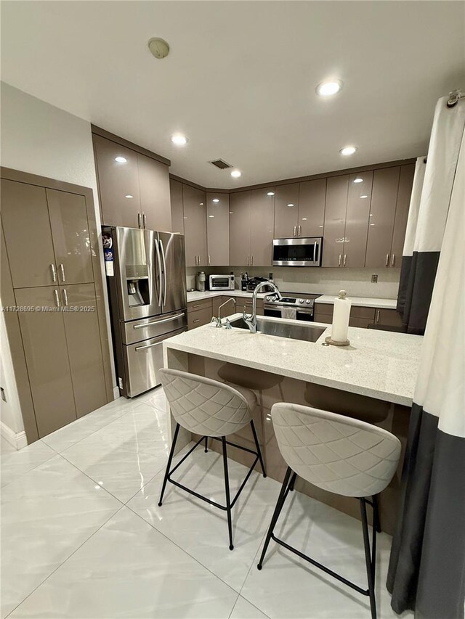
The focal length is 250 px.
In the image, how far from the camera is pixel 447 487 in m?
0.78

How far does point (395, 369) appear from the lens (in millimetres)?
1199

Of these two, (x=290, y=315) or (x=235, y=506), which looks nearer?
(x=235, y=506)

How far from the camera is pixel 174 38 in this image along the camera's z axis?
1.33 m

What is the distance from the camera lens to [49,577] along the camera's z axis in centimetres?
118

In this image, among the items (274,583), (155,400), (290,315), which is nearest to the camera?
(274,583)

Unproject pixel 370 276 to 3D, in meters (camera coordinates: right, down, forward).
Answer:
(1.97, -0.48, 3.55)

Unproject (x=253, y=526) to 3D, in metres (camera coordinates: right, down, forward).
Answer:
(0.12, 1.22, 1.39)

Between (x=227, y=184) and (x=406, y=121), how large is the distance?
2.37 m

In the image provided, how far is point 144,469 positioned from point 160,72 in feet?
8.70

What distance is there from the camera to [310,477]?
40.4 inches

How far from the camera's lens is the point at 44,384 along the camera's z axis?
2.05 m

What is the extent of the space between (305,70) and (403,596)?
269 centimetres

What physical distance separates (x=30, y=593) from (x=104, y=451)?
2.82ft

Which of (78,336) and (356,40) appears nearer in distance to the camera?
(356,40)

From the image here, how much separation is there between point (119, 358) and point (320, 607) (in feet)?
7.55

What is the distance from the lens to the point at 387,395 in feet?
3.30

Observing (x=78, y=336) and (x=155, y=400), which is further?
(x=155, y=400)

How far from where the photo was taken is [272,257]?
3.86 m

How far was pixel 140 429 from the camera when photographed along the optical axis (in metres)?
2.21

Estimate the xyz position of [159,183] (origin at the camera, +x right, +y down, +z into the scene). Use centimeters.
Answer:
(-84, -145, 287)

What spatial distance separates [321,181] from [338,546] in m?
3.69

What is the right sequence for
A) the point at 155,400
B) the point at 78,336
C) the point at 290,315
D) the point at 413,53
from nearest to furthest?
1. the point at 413,53
2. the point at 78,336
3. the point at 155,400
4. the point at 290,315
